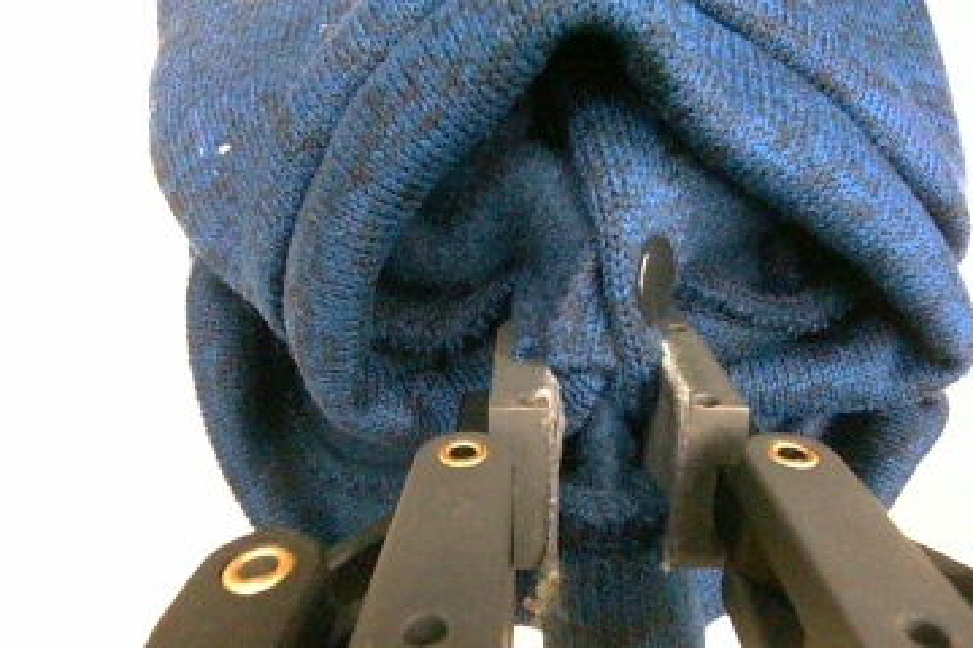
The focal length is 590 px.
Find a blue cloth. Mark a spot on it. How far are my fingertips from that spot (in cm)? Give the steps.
Where the fingertips would meet: pixel (590, 363), depth: about 11.4 cm
Blue cloth: pixel (431, 155), depth: about 7.3 cm
Ahead = object depth - fingertip depth = 7.3 - 11.4 = -4.1 cm
Right of the fingertips: about -2.3 cm
Down from the fingertips: about -2.8 cm
Distance = sqrt(ahead^2 + right^2 + down^2) = sqrt((-4.1)^2 + (-2.3)^2 + (-2.8)^2) = 5.5 cm
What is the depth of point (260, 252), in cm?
8.2
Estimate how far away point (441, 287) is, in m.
0.10
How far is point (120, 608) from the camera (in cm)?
15.9
